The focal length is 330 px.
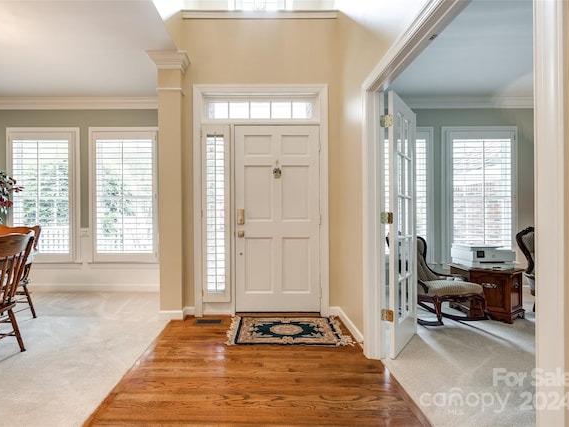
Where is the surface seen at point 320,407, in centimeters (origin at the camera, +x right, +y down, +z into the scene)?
(21, 112, 191)

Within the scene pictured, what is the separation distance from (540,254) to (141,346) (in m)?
2.79

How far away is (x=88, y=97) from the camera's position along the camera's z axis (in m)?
4.44

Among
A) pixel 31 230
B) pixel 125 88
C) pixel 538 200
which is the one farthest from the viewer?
pixel 125 88

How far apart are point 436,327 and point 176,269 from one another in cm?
265

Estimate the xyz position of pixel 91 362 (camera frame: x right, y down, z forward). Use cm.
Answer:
(-145, 112, 242)

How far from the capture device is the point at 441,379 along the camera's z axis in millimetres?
2226

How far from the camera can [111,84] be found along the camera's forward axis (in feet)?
13.3

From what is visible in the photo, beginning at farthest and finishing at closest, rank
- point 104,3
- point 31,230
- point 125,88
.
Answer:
point 125,88 > point 31,230 > point 104,3

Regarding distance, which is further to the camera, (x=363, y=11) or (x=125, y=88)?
(x=125, y=88)

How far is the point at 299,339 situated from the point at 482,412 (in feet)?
4.58

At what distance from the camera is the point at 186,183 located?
3.47 meters

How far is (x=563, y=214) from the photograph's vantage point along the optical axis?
95cm

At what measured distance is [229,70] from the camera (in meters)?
3.49

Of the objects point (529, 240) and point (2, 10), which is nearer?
point (2, 10)

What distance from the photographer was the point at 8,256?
232 cm

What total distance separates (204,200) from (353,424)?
2470 millimetres

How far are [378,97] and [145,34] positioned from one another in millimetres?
2163

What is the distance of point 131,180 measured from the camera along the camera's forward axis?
14.8ft

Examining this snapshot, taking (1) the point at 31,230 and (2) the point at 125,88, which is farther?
(2) the point at 125,88

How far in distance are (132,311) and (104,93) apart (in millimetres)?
2881

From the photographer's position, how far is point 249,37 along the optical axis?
351 centimetres

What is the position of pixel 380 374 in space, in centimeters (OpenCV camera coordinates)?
(66, 111, 228)
